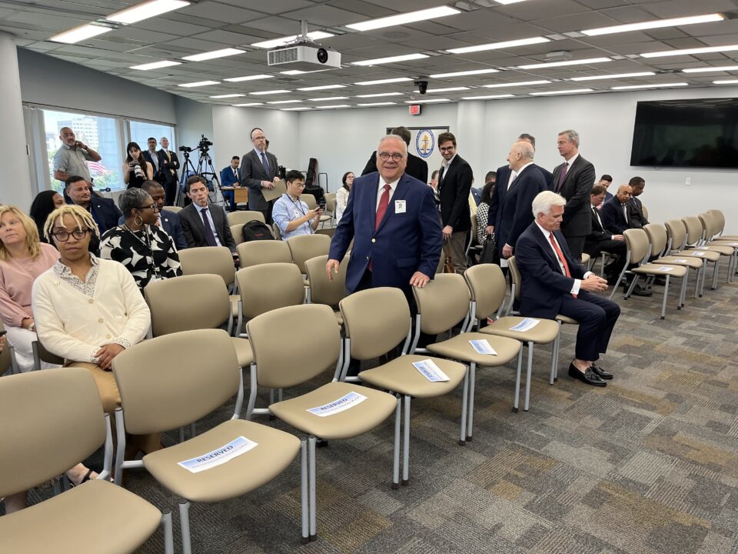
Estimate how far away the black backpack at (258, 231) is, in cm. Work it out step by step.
Edges: (241, 235), (272, 232)
True size: about 32.1 cm
Size in the image = sqrt((272 - 241)^2 + (235 - 232)^2) = 31 px
Focal length: about 510 px
Distance from the camera = focal length * true size / size in the image = 510 * 32.1 / 31 = 528.1 cm
